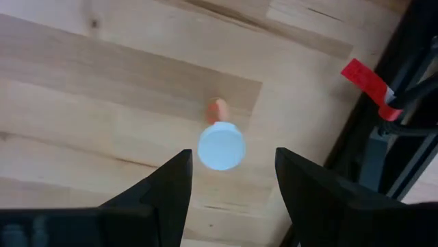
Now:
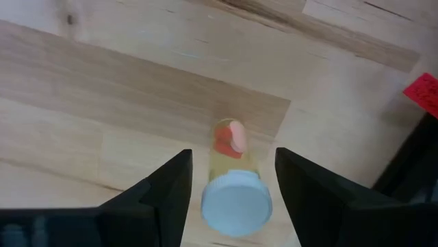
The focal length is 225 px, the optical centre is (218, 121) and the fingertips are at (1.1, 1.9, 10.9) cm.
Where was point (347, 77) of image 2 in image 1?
[302, 64]
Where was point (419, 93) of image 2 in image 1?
[351, 73]
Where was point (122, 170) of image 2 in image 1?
[132, 144]
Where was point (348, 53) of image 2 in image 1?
[302, 46]
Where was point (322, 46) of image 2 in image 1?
[283, 41]
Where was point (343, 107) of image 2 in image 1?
[302, 87]
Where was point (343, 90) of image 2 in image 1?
[301, 74]
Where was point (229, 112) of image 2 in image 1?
[215, 92]
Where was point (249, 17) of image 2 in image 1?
[228, 20]
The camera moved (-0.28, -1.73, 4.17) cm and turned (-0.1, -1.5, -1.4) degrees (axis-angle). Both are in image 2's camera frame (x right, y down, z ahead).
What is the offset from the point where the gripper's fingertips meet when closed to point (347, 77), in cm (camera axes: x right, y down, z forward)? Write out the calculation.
In image 1: (302, 64)
Lens distortion: small
Without the rotation = (302, 64) rotated by (0.1, 1.5, 1.4) degrees = (310, 65)
Parallax in x = 310 - 347 = -37 px
Pixels from centre = 310 - 218 = 92 px
Depth = (focal length × move right - pixels from centre × move ahead) / parallax = (225 × (-0.28) - 92 × 4.17) / (-37) = (-63 - 383.64) / (-37) = -446.64 / (-37) = 12.1 cm
Right of the camera = (x - centre x) × depth / focal length = (347 - 218) × 12.1 / 225 = 6.9 cm
Down from the camera = (y - centre y) × depth / focal length = (77 - 121) × 12.1 / 225 = -2.4 cm
From the fingertips = (right, down, depth) - fingertips = (6.9, -2.4, 12.1) - (1.1, 1.9, 10.9) = (5.8, -4.3, 1.2) cm
Between the fingers? no
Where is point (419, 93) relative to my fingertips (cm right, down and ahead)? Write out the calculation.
In image 1: (351, 73)
Lens distortion: small
Without the rotation = (351, 73) rotated by (0.1, 1.5, 1.4) degrees = (360, 75)
Parallax in x = 360 - 419 = -59 px
Pixels from centre = 360 - 218 = 142 px
Depth = (focal length × move right - pixels from centre × move ahead) / parallax = (225 × (-0.28) - 142 × 4.17) / (-59) = (-63 - 592.14) / (-59) = -655.14 / (-59) = 11.1 cm
Right of the camera ≈ 10.1 cm
Down from the camera ≈ -1.4 cm
From the fingertips = (right, down, depth) - fingertips = (10.1, -1.4, 11.1) - (1.1, 1.9, 10.9) = (9.0, -3.3, 0.2) cm
Between the fingers? no
